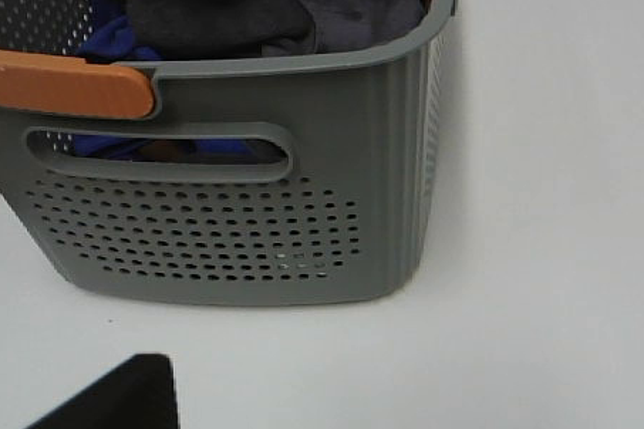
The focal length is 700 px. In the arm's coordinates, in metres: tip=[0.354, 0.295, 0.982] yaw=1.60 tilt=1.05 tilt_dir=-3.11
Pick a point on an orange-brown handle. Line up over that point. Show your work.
Orange-brown handle: at (54, 84)
Going straight down, the gripper lands: below the image
Error right in the image: about -0.141 m
Error up in the image: about 0.169 m
Image right, in the arm's axes = (cos(yaw), sin(yaw)) = (cos(1.60), sin(1.60)) = (-0.029, 1.000)
Image up, in the arm's axes = (-sin(yaw), cos(yaw)) = (-1.000, -0.029)
Move = error right * image right + error up * image up = -0.141 * (-0.029, 1.000) + 0.169 * (-1.000, -0.029) = (-0.165, -0.146) m
New position = tip + move = (0.354, 0.295) + (-0.165, -0.146) = (0.189, 0.149) m
Distance to move = sqrt((-0.165)^2 + (-0.146)^2) = 0.220 m
Lined up before the move (within 0.02 m)? 0.220 >= 0.02, so no
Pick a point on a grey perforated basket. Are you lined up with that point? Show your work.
Grey perforated basket: at (233, 212)
Going straight down, the gripper lands: below the image
Error right in the image: about -0.088 m
Error up in the image: about 0.175 m
Image right, in the arm's axes = (cos(yaw), sin(yaw)) = (cos(1.60), sin(1.60)) = (-0.029, 1.000)
Image up, in the arm's axes = (-sin(yaw), cos(yaw)) = (-1.000, -0.029)
Move = error right * image right + error up * image up = -0.088 * (-0.029, 1.000) + 0.175 * (-1.000, -0.029) = (-0.172, -0.093) m
New position = tip + move = (0.354, 0.295) + (-0.172, -0.093) = (0.182, 0.202) m
Distance to move = sqrt((-0.172)^2 + (-0.093)^2) = 0.196 m
Lined up (within 0.02 m)? 0.196 >= 0.02, so no
